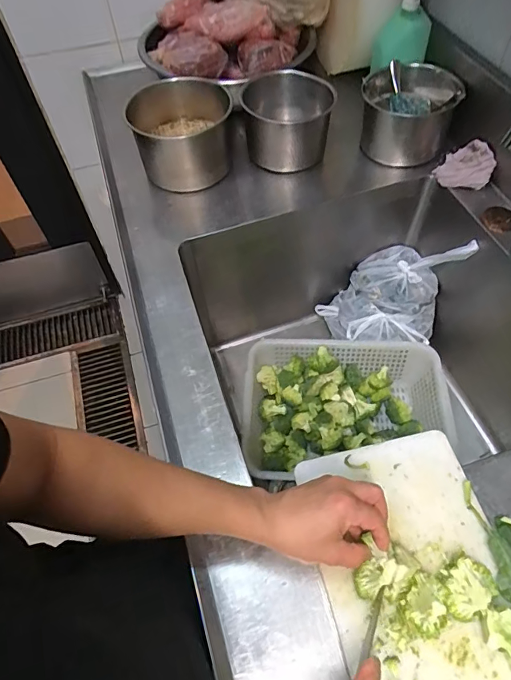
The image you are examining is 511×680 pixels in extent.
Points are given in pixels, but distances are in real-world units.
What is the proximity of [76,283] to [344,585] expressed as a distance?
5.042ft

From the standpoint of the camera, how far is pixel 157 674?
0.293m

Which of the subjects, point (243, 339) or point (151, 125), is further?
point (243, 339)

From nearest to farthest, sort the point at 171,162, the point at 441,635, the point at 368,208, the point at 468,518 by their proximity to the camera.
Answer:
the point at 441,635, the point at 468,518, the point at 171,162, the point at 368,208

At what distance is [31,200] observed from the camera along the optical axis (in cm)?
139.7

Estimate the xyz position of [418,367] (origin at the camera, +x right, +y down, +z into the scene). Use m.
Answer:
(0.351, 0.059, 0.953)

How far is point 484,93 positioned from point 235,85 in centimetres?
45.9

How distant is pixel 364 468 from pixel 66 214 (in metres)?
1.296

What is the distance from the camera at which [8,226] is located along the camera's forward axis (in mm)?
2203

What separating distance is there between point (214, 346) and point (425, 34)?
77.0cm

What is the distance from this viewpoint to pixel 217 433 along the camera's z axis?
1.925 ft

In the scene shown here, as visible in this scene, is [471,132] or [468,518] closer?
[468,518]

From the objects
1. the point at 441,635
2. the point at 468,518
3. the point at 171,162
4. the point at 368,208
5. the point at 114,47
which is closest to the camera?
the point at 441,635

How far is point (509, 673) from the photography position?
42.4cm

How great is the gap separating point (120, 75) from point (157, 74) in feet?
0.977

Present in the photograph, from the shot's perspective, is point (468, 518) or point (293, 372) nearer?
point (468, 518)

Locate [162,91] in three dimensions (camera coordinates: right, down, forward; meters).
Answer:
(-0.177, -0.472, 0.841)

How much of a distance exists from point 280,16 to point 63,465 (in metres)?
1.000

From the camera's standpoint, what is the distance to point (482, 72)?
31.08 inches

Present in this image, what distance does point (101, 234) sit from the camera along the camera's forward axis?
59.52 inches

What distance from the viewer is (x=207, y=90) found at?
2.775 feet

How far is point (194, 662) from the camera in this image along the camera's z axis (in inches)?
13.73

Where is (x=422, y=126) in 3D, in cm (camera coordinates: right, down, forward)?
(30.7, -39.3, 81.6)
